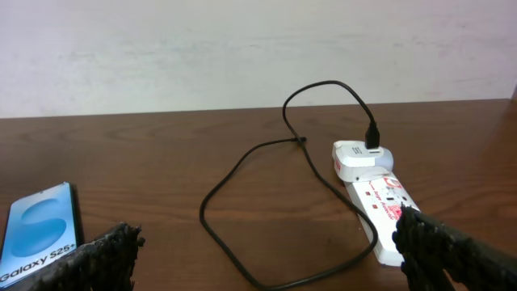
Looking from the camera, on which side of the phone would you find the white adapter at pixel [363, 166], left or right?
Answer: Right
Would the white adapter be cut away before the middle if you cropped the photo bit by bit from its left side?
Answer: No
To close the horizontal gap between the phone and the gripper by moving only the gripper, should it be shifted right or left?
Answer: Left
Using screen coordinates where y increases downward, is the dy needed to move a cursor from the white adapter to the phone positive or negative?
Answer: Positive
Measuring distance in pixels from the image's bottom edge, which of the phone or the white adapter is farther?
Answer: The white adapter
